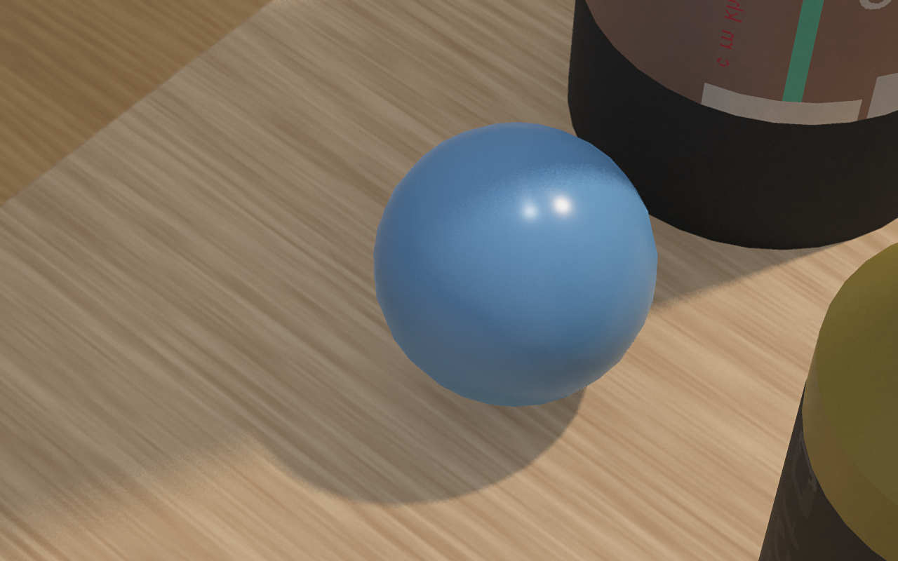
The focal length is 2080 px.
### Not the pixel distance, the real one: how far is pixel (829, 158) from pixel (874, 530) in cm? A rough figure will do. Leave out the unit.
14

### Camera distance of the ball @ (515, 264) in cm? A rough figure will do. Leave out the unit.
38

### Now determine: pixel (874, 530) or pixel (457, 95), which is farther from the camera?
pixel (457, 95)

### What's the camera depth reading for pixel (829, 158) in cm? A rough figure will do. Leave out the unit.
43

### distance from pixel (586, 3) to pixel (499, 191) in cm? A rough figure will do. Leave out the unit.
7

### dist pixel (801, 372) to the ball @ (515, 264) in cm? A rough figure will do. Leave out the unit.
8

### Depth to pixel (801, 372), please. Measure in cm. A rough figure will do. Leave out the unit.
43

